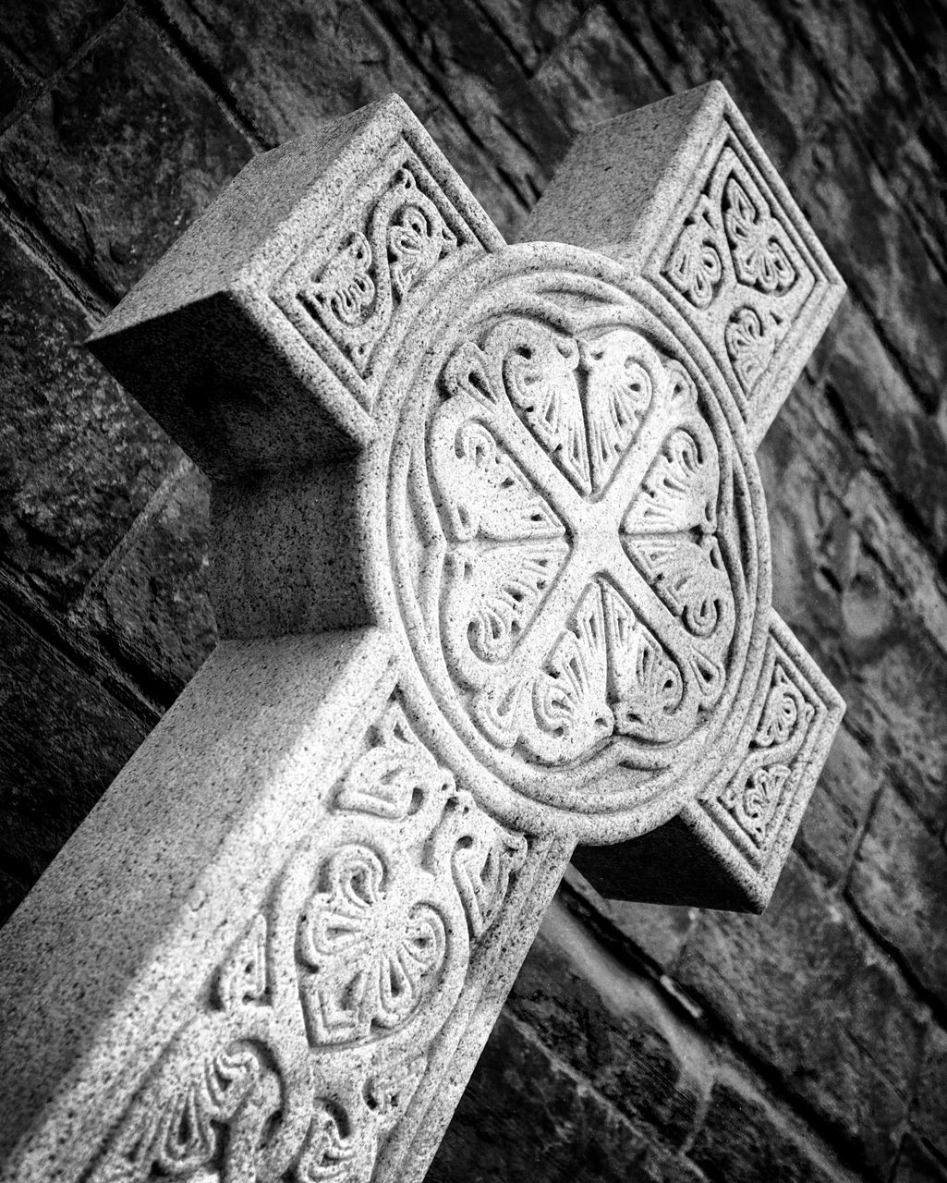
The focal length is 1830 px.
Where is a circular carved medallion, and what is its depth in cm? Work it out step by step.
Position in the image: (572, 535)
Edges: (525, 251), (620, 810)
Apparent size = √((620 - 525)² + (810 - 251)²) = 567 px
Physical size ≈ 40.0 cm
Depth = focal length × physical size / apparent size = 1830 × 40.0 / 567 = 129.1 cm
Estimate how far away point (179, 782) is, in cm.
115.3
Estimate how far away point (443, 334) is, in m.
1.219
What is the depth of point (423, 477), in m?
1.202
